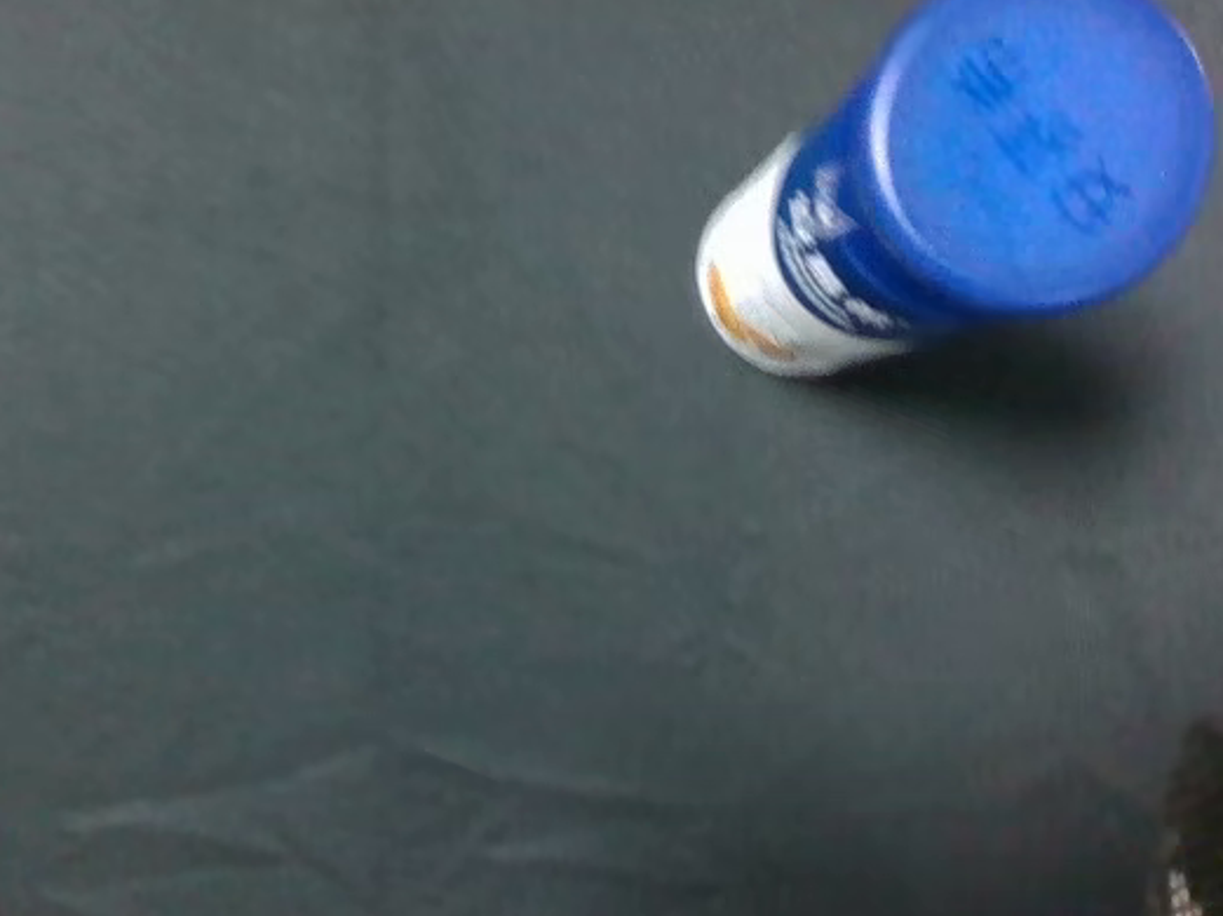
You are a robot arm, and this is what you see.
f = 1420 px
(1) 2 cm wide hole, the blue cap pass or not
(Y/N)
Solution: N
